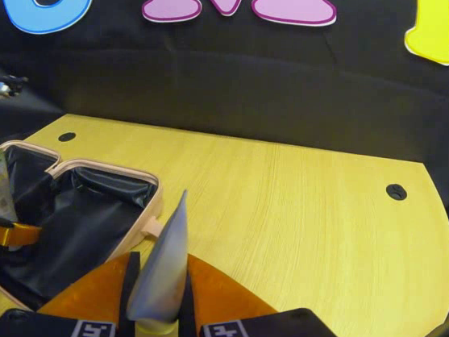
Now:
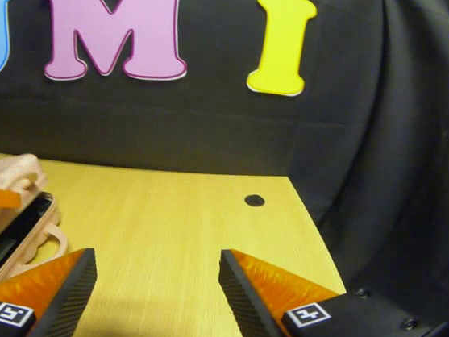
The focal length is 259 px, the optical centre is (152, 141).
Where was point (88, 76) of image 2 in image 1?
[203, 17]
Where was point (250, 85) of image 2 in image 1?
[407, 44]
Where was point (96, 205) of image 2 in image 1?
[210, 188]
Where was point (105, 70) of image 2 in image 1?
[227, 9]
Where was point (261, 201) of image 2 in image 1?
[403, 193]
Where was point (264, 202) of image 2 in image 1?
[406, 195]
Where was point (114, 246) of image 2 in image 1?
[234, 248]
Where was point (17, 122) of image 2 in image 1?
[108, 79]
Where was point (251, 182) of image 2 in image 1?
[392, 168]
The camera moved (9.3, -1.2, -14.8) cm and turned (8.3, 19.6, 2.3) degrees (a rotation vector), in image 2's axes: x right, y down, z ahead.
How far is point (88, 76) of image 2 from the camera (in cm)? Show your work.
Same point in image 1: (203, 17)
Lens distortion: too large to triangulate
Estimated depth ≈ 60.9 cm
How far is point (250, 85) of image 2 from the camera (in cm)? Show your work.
Same point in image 1: (407, 44)
Lens distortion: too large to triangulate
Estimated depth ≈ 58.3 cm
